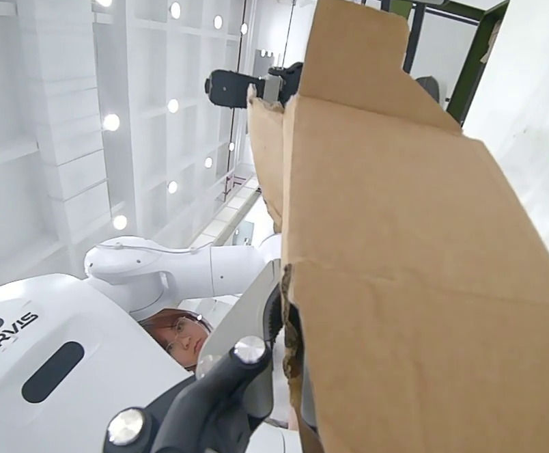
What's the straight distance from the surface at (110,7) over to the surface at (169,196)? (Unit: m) 2.67m.
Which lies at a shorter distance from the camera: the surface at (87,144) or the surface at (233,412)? The surface at (233,412).
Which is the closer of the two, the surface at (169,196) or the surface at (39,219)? The surface at (39,219).
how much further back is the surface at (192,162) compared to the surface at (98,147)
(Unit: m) 1.63m.
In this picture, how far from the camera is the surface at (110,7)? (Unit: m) 4.34m.
